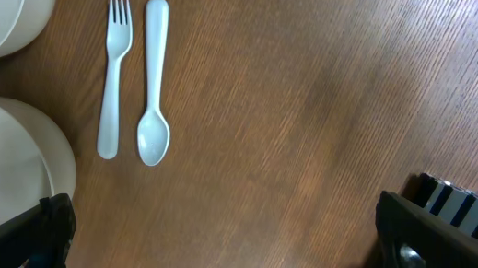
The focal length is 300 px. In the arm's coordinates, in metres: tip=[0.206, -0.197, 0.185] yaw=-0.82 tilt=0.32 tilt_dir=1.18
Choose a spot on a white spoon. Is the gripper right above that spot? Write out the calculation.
White spoon: pixel (153, 128)
Spot straight below the gripper: (246, 109)
Error right in the picture ≈ -0.091 m
Error up in the picture ≈ -0.021 m
Picture right, in the arm's axes = (cos(yaw), sin(yaw)) = (cos(-0.82), sin(-0.82)) = (0.682, -0.731)
Picture up, in the arm's axes = (-sin(yaw), cos(yaw)) = (0.731, 0.682)
Move = error right × picture right + error up × picture up = -0.091 × (0.682, -0.731) + (-0.021) × (0.731, 0.682) = (-0.077, 0.052) m
Target = tip + move = (0.206, -0.197) + (-0.077, 0.052) = (0.129, -0.145) m
Distance to move = √((-0.077)² + 0.052²) = 0.093 m
Lined up (within 0.02 m)? 0.093 ≥ 0.02, so no
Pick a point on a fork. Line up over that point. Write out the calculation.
Fork: pixel (119, 41)
Spot straight below the gripper: (246, 109)
Error right in the picture ≈ -0.122 m
Error up in the picture ≈ 0.064 m
Picture right, in the arm's axes = (cos(yaw), sin(yaw)) = (cos(-0.82), sin(-0.82)) = (0.682, -0.731)
Picture up, in the arm's axes = (-sin(yaw), cos(yaw)) = (0.731, 0.682)
Move = error right × picture right + error up × picture up = -0.122 × (0.682, -0.731) + 0.064 × (0.731, 0.682) = (-0.036, 0.133) m
Target = tip + move = (0.206, -0.197) + (-0.036, 0.133) = (0.170, -0.064) m
Distance to move = √((-0.036)² + 0.133²) = 0.138 m
Lined up before the move (within 0.02 m)? 0.138 ≥ 0.02, so no
